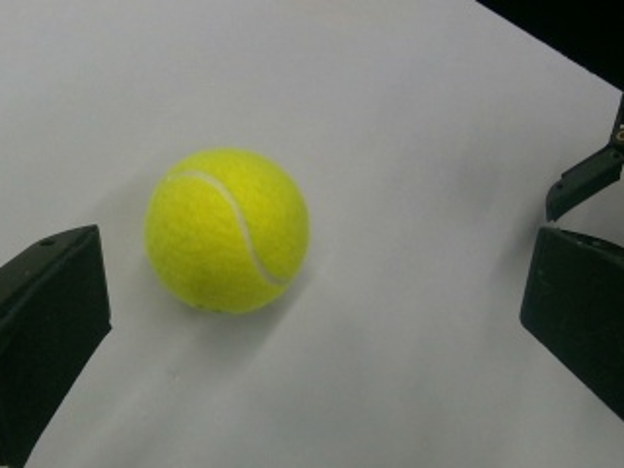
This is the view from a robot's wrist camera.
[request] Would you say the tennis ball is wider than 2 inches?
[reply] yes
